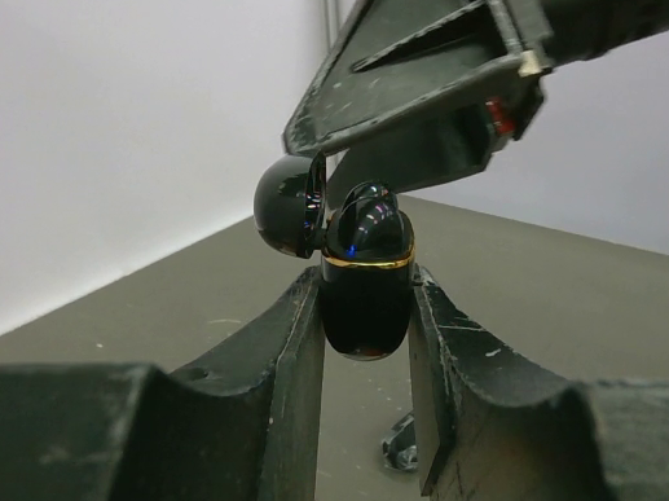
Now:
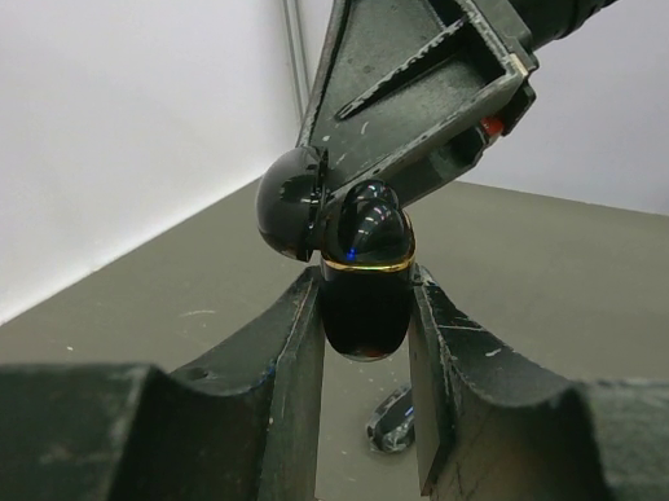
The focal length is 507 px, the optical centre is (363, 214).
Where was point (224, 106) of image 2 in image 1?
[262, 127]
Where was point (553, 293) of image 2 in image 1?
[575, 328]
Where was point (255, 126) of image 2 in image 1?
hidden
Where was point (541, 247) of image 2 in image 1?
[565, 283]
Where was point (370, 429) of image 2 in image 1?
[386, 445]
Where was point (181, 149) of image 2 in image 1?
[218, 165]
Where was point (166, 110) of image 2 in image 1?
[207, 127]
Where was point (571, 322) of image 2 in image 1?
[592, 358]
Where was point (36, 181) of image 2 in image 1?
[82, 185]
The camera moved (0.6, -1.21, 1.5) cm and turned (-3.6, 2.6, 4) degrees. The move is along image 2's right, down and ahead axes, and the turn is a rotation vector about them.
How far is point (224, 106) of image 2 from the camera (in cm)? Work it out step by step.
Same point in image 1: (262, 127)
Lens distortion: small
Corrected for the turn = (262, 127) rotated by (3.6, -2.6, -4) degrees = (229, 101)
Shift in x = 229 - 224 = 5 px, too small to triangulate
Estimated depth: about 85.5 cm
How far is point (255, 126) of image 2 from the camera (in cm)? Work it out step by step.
Same point in image 1: hidden, so can't triangulate
Estimated depth: about 92.1 cm
